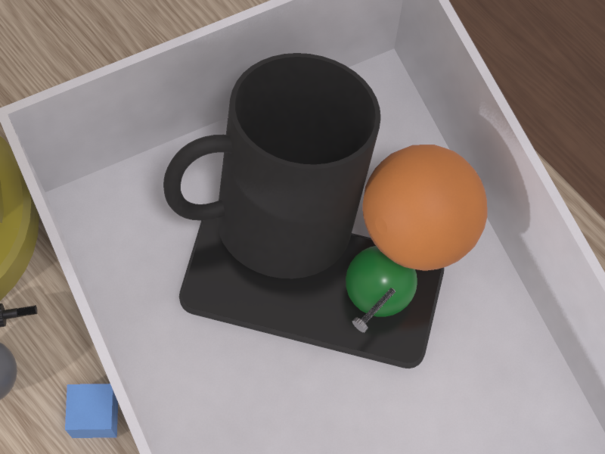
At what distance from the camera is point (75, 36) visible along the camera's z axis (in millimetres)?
836

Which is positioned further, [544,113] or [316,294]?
[544,113]

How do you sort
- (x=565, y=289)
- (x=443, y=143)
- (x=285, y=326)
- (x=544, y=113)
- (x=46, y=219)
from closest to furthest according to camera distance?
(x=46, y=219), (x=565, y=289), (x=285, y=326), (x=443, y=143), (x=544, y=113)

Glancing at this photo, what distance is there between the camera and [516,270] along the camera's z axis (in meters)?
0.782

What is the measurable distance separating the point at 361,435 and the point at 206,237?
6.14 inches

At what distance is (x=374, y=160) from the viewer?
806 millimetres

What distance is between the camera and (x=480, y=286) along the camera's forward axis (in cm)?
77.8

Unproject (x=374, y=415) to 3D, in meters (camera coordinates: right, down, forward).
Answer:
(0.044, 0.113, 0.749)

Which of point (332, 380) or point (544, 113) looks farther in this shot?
point (544, 113)

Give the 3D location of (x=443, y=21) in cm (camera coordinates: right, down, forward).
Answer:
(8.2, -11.9, 72.1)

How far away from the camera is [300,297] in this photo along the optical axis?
2.509ft

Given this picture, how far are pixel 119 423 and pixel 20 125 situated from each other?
0.188 m

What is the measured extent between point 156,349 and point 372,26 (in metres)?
0.244

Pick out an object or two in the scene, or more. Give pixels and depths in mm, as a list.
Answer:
- mug [278,194]: 688 mm

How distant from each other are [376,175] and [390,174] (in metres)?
0.012

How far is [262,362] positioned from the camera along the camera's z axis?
759 millimetres

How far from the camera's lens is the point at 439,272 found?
0.772 metres

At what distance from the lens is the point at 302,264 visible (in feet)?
2.436
